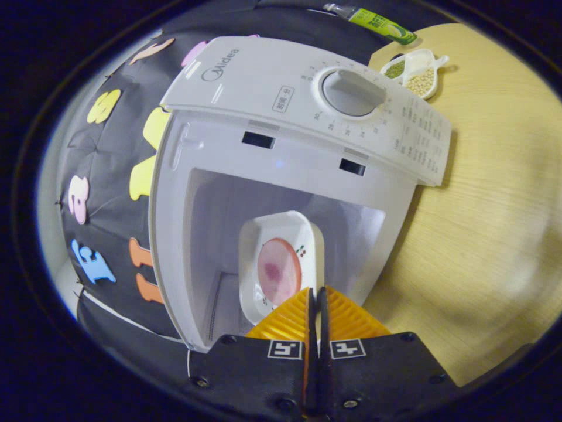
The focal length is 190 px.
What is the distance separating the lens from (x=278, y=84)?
0.325 feet

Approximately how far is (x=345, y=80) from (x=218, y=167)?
111mm

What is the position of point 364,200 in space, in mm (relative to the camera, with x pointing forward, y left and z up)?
(149, -71, 11)

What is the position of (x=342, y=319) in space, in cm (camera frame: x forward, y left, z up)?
(9.0, -3.4, -7.4)

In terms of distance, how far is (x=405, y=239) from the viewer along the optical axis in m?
0.175

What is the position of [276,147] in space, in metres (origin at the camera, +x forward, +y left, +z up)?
(0.124, 0.005, 0.050)

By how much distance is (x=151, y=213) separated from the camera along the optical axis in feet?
0.415

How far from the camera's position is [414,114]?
0.106 meters

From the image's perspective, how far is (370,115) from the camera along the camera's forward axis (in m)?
0.106

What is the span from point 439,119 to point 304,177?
0.148 meters

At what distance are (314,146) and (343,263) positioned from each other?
6.40 inches

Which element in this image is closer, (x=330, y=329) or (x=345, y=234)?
(x=330, y=329)

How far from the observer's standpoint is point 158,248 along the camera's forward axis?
14.0 cm

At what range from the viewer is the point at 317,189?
141 mm

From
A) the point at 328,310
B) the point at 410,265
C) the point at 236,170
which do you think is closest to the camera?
the point at 328,310

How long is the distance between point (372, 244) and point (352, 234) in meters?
0.042

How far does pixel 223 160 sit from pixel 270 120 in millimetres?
45

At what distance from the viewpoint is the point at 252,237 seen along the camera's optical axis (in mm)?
246

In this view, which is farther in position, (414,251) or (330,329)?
(414,251)

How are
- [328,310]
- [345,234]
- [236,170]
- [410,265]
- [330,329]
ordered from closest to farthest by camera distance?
1. [330,329]
2. [328,310]
3. [236,170]
4. [410,265]
5. [345,234]

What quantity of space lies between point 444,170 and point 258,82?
182 millimetres

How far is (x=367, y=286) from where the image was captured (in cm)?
18.7

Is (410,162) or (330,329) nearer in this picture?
(330,329)
